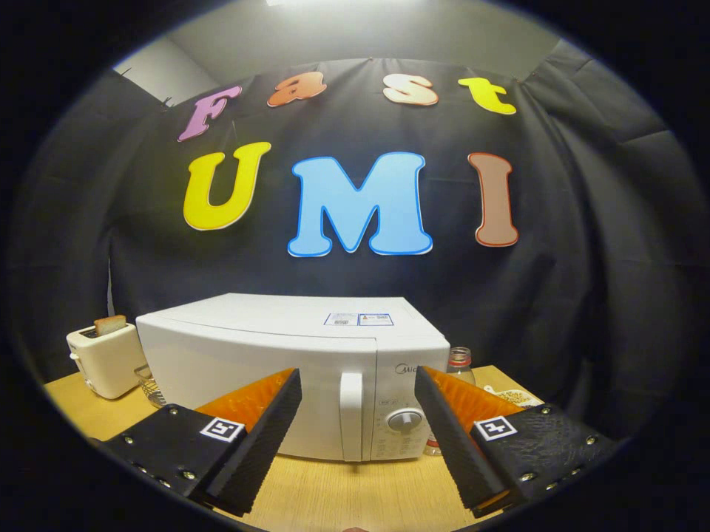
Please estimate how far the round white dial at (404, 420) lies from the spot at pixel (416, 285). ~38 cm.
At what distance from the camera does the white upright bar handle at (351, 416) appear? ~19 cm.
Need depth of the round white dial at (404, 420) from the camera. ~19 cm.
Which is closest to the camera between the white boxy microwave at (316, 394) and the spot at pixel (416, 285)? The white boxy microwave at (316, 394).
